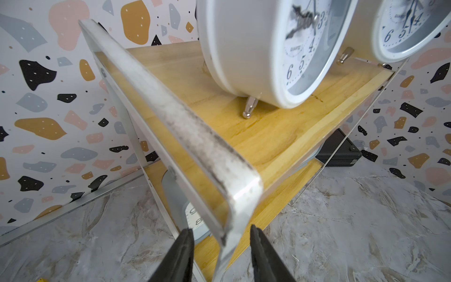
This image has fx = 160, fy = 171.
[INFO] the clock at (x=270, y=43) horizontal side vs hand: Right.
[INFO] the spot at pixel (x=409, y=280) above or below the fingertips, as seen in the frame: Below.
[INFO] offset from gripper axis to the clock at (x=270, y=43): Right 1.8 centimetres / up 9.4 centimetres.
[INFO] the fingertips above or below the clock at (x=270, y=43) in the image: Below.
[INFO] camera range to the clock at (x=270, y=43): 6.2 centimetres.
